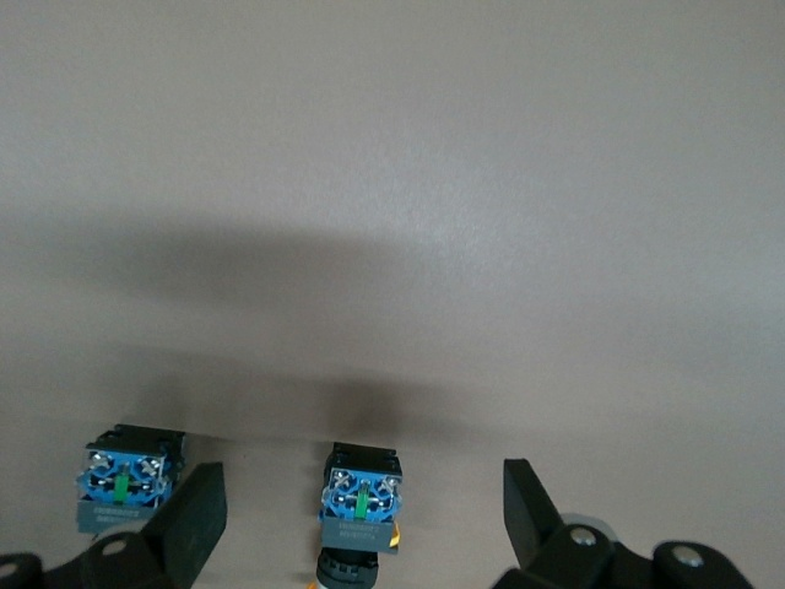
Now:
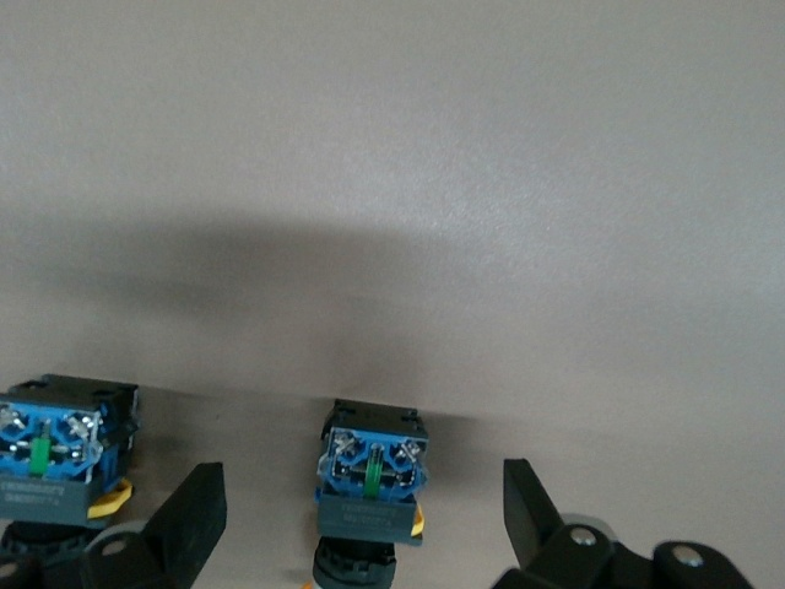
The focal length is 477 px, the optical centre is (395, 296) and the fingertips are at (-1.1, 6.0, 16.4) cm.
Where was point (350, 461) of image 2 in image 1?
[345, 492]
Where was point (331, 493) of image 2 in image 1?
[331, 516]
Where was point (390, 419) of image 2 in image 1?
[375, 459]
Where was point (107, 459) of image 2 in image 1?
[167, 490]
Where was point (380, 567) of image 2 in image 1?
[367, 570]
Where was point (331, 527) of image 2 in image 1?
[330, 540]
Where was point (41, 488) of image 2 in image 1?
[122, 512]
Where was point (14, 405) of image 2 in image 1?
[102, 452]
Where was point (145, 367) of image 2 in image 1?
[190, 416]
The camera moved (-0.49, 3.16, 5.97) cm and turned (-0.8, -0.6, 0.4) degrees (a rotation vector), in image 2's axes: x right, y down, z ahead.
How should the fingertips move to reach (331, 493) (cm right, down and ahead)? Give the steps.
Match in image 1: (331, 516)
Lens distortion: small, but the shift is too small to rely on once the turn is undone
Depth by eye ≈ 15.8 cm
Right of the camera = (x - centre x) × depth / focal length = (331 - 395) × 15.8 / 477 = -2.1 cm
Down from the camera = (y - centre y) × depth / focal length = (493 - 296) × 15.8 / 477 = 6.5 cm
Offset = (right, down, depth) - fingertips = (-2.1, 6.5, 15.8) - (-1.1, 6.0, 16.4) = (-1.0, 0.5, -0.6) cm
Is that point where the fingertips would close? yes
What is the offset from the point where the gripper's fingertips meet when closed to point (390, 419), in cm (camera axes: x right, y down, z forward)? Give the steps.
Match in image 1: (375, 459)
Lens distortion: small
Corrected for the turn = (375, 459) rotated by (0.8, 0.6, -0.4) degrees = (381, 452)
Shift in y = 452 - 419 = 33 px
Pixels from centre = 452 - 296 = 156 px
Depth = (focal length × move down - pixels from centre × move ahead) / shift = (477 × 3.16 - 156 × 5.97) / 33 = (1507.32 - 931.32) / 33 = 576 / 33 = 17.5 cm
Right of the camera = (x - centre x) × depth / focal length = (390 - 395) × 17.5 / 477 = -0.2 cm
Down from the camera = (y - centre y) × depth / focal length = (419 - 296) × 17.5 / 477 = 4.5 cm
Offset = (right, down, depth) - fingertips = (-0.2, 4.5, 17.5) - (-1.1, 6.0, 16.4) = (0.9, -1.5, 1.1) cm
Is that point where the fingertips would close? maybe
